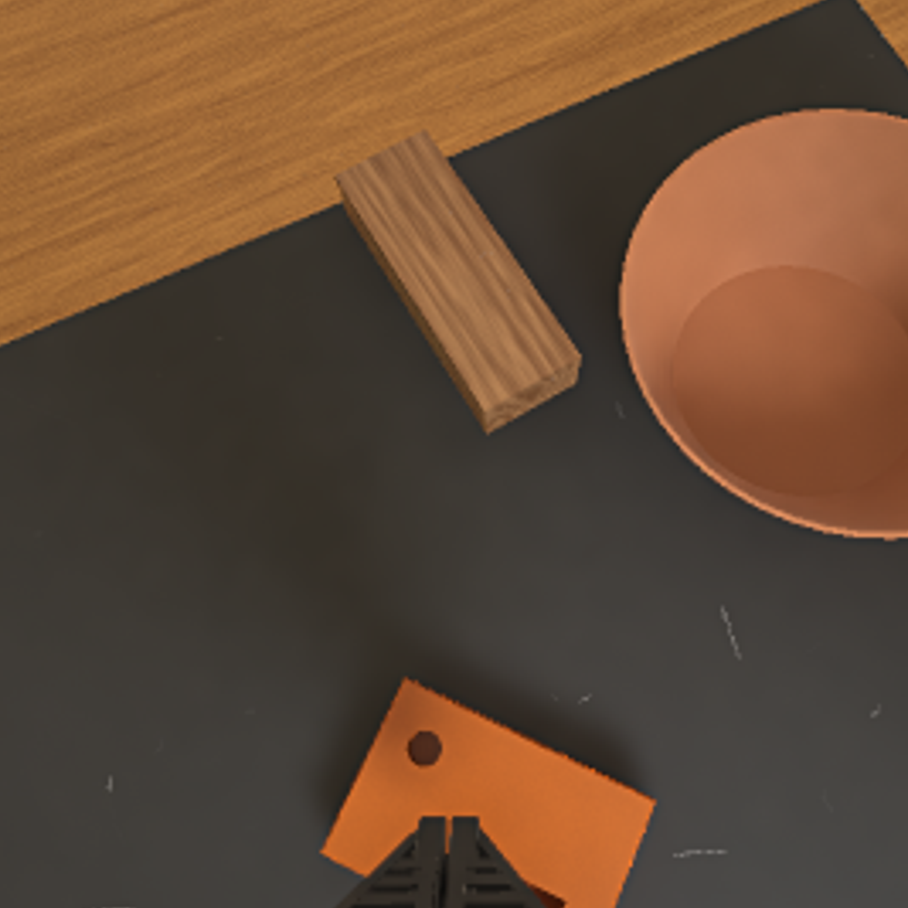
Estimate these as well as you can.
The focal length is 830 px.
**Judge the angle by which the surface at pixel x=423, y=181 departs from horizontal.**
0°

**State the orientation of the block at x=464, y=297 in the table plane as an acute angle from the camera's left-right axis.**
60°

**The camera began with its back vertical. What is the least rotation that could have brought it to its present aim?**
72°

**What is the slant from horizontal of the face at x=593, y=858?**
0°

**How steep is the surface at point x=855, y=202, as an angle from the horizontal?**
65°

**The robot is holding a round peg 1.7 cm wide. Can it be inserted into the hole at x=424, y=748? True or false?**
false

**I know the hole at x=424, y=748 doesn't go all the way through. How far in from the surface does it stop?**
0.8 cm

